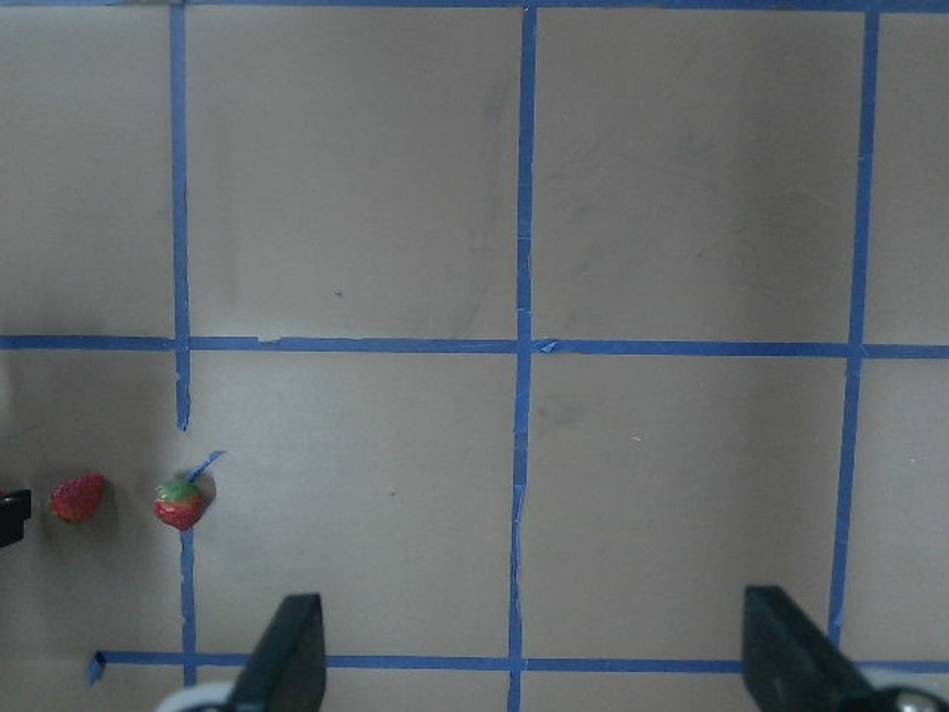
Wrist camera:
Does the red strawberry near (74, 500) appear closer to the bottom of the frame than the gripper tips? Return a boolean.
false
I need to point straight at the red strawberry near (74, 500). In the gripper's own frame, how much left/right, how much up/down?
0.293 metres left, 0.073 metres down
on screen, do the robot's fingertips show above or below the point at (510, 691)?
above
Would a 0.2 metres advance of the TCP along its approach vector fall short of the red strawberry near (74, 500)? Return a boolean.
true
